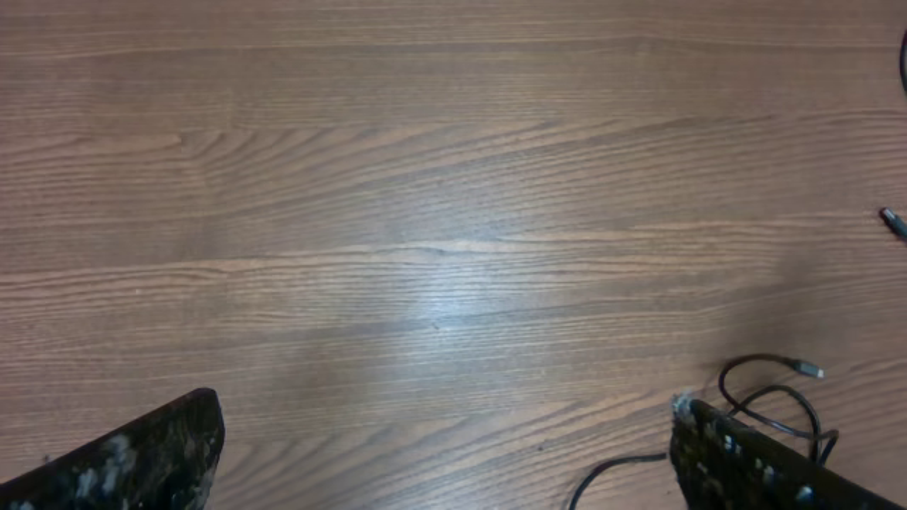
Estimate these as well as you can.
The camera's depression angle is 76°.
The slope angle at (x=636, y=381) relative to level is 0°.
